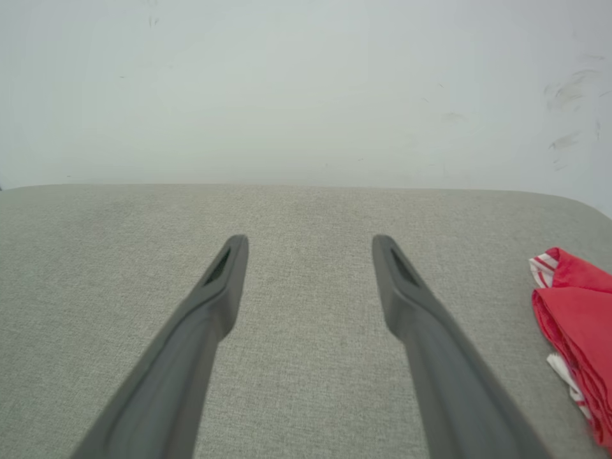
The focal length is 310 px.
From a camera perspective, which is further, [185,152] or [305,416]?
[185,152]

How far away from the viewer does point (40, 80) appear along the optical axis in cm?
66.2

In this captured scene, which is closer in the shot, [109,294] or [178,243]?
[109,294]

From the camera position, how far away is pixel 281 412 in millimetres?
216

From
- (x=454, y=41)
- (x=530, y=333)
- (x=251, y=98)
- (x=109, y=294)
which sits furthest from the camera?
(x=251, y=98)

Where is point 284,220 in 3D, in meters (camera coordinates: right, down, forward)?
(-0.028, -0.012, 0.405)

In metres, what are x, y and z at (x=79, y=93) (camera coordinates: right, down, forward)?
(-0.502, -0.302, 0.665)

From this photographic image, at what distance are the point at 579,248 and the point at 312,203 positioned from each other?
0.33 metres

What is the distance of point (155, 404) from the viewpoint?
5.7 centimetres

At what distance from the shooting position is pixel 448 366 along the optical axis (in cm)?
6.4

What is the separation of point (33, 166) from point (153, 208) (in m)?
0.64

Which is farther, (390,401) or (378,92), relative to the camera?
(378,92)

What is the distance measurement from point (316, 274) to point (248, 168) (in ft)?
1.48

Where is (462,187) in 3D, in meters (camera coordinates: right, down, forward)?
(0.327, -0.089, 0.644)

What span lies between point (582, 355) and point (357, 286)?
0.17m

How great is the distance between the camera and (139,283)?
1.053 feet

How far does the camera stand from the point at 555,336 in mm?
238

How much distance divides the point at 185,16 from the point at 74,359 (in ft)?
1.89

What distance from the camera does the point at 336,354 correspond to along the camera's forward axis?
24.5 cm

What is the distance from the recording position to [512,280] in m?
0.30

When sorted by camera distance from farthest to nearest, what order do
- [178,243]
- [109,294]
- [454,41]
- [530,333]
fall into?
[454,41]
[178,243]
[109,294]
[530,333]

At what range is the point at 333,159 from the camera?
25.73 inches

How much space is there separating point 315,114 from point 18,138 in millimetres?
776
